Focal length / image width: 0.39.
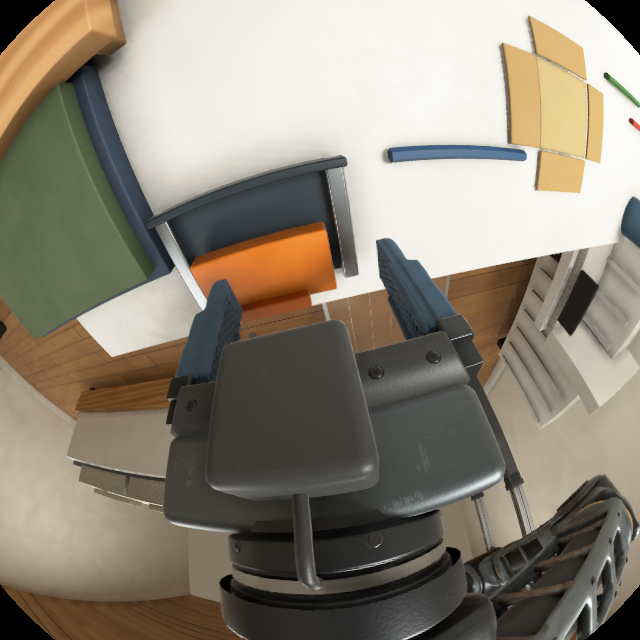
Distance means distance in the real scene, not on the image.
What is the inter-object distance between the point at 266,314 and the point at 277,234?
0.202 feet

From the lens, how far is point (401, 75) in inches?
4.30

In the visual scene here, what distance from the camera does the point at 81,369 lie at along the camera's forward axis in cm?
136.0

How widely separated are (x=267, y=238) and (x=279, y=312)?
0.06 metres

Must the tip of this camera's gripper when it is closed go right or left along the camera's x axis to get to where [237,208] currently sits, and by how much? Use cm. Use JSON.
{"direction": "left", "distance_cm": 5.0}

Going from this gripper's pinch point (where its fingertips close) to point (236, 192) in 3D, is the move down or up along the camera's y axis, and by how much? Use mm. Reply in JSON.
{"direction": "up", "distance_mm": 55}

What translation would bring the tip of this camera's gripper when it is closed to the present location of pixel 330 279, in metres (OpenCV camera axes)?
(0.018, -0.003, 0.032)

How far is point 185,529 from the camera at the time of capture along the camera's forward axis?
10.704ft

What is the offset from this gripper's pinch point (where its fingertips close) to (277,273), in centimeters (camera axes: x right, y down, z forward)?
(-2.1, -0.6, 2.3)

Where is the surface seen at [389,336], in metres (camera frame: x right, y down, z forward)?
(0.341, 0.081, 1.195)

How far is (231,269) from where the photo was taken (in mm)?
171

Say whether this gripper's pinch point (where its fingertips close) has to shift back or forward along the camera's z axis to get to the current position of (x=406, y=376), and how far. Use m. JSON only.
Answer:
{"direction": "back", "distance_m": 0.090}

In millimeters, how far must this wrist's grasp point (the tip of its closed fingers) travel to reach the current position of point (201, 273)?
79

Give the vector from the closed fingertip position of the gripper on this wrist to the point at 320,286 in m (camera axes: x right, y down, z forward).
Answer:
(0.010, 0.002, 0.035)

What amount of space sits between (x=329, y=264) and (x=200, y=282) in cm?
9.9

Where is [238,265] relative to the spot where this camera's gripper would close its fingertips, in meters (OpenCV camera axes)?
(-0.048, -0.011, 0.014)

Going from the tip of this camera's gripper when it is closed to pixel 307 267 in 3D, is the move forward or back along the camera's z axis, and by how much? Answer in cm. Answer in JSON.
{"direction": "forward", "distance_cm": 2.2}

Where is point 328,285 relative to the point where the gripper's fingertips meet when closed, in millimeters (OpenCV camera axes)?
(17, 1, 35)

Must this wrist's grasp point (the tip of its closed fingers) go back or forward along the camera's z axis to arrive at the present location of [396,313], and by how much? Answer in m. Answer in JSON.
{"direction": "back", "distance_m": 0.027}

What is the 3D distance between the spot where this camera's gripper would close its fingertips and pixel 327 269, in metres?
0.03
